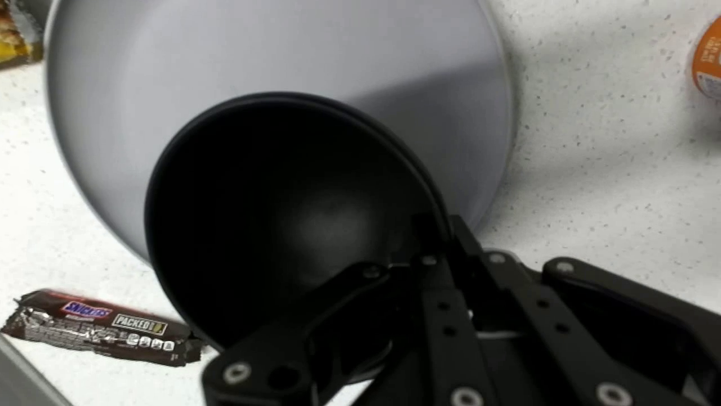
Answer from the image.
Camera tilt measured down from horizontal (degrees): 60 degrees
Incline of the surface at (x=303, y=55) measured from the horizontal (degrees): 1 degree
